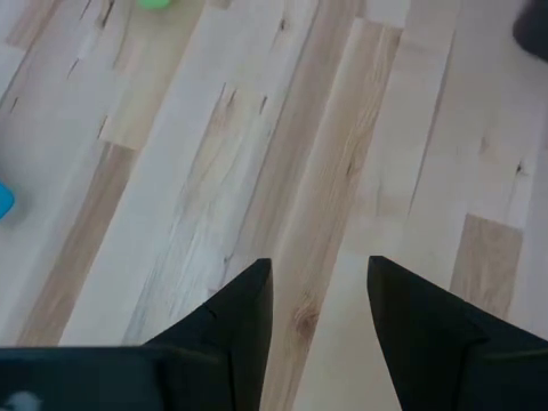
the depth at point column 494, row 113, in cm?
30.2 centimeters.

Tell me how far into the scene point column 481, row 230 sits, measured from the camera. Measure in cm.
28.0 centimeters.

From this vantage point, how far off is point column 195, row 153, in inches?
11.9 inches.

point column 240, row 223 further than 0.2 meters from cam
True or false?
True.

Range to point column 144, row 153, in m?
0.303 meters.

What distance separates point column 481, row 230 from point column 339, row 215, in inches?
4.3 inches.

